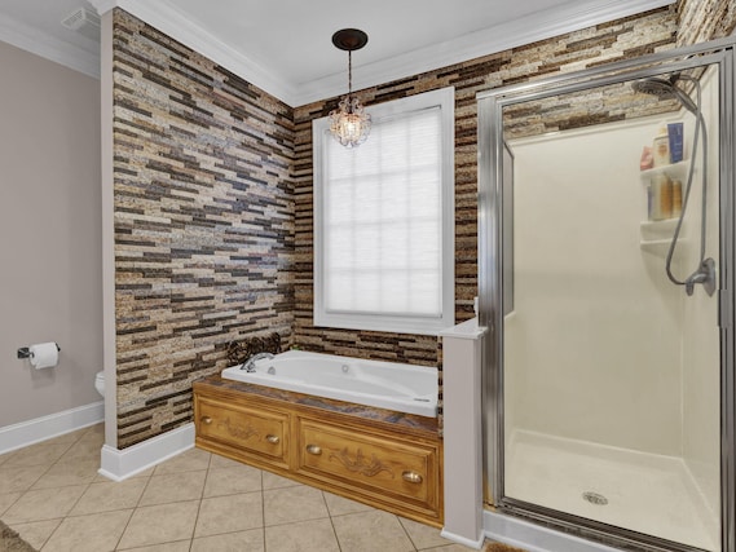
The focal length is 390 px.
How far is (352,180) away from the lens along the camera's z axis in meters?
3.34

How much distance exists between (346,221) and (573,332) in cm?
192

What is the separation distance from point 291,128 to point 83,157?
168 cm

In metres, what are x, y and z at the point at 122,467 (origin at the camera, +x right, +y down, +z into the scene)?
(-1.42, 1.10, 2.18)

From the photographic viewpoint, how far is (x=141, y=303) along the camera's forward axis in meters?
2.32

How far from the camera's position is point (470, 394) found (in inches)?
67.5

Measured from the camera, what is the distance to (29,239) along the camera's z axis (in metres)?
2.60

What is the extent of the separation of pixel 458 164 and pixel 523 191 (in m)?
0.89

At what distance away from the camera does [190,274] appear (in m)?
2.62

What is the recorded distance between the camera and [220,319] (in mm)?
2860

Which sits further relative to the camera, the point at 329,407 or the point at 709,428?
the point at 329,407

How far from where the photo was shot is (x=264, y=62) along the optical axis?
305 cm

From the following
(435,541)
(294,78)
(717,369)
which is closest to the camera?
(717,369)

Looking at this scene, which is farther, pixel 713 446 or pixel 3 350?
pixel 3 350

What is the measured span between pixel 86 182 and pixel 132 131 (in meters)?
1.02

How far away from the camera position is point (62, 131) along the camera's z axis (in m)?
2.78

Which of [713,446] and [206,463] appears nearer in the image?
[713,446]

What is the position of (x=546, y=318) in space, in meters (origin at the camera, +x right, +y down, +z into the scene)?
(0.96, 0.23, 2.16)

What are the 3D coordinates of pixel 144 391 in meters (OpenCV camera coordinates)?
(-1.38, 0.71, 2.34)

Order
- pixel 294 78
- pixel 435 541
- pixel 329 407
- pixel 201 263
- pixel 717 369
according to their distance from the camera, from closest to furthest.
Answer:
pixel 717 369 < pixel 435 541 < pixel 329 407 < pixel 201 263 < pixel 294 78

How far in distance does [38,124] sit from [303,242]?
209 cm

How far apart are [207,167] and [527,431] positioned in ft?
8.58

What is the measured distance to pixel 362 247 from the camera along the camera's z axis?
330 centimetres
